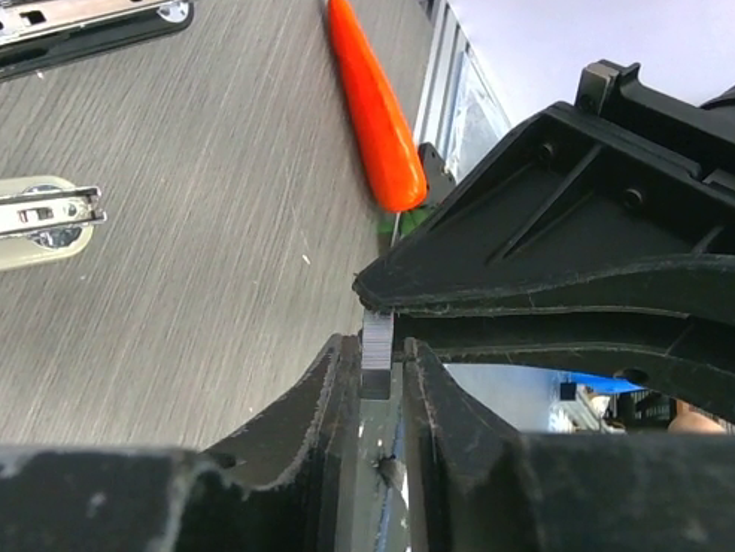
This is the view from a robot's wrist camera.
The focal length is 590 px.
distance camera pixel 264,321
(Unit: cm) Roughly is fine. Leave out the unit.
37

Has pixel 366,255 got more than 100 cm of space between it and the camera?
no

Depth of pixel 149,482 from the viewer? (Unit: cm) Roughly is fine. Leave out the unit.
3

does pixel 382,390 exceed 6 cm in distance from the camera
yes

What depth would a depth sensor at the camera report for pixel 668,124? (Unit: cm) Roughly is fine. Leave out the unit.
16

camera to pixel 5,327 distance pls
(Unit: cm) Roughly is fine. Leave out the unit.
24

How far apart are pixel 366,255 and pixel 382,390 in real space, point to point? (Unit: cm) Roughly is fine. Leave out the unit.
33

